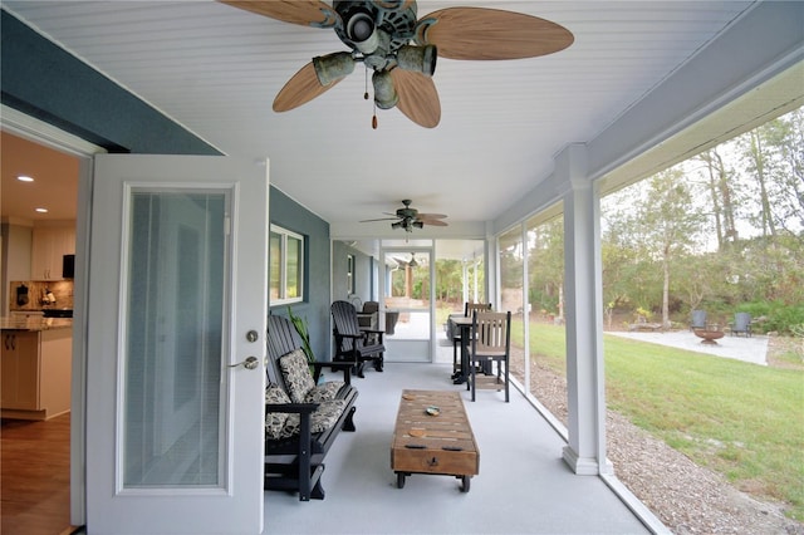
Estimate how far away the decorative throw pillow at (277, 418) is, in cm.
236.6
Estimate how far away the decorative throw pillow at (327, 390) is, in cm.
301.4
